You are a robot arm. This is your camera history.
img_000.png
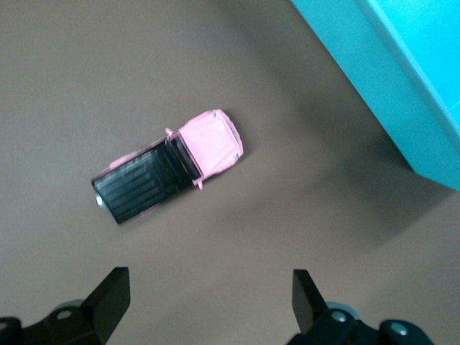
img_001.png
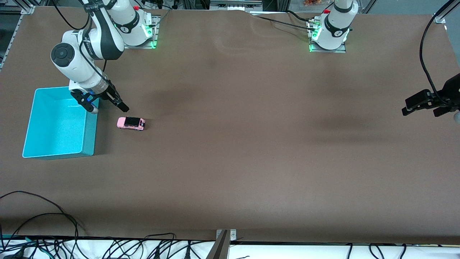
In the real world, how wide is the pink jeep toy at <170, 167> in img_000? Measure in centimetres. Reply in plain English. Approximately 4.5 cm.
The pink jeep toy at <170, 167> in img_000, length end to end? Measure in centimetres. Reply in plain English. Estimated 13.1 cm.
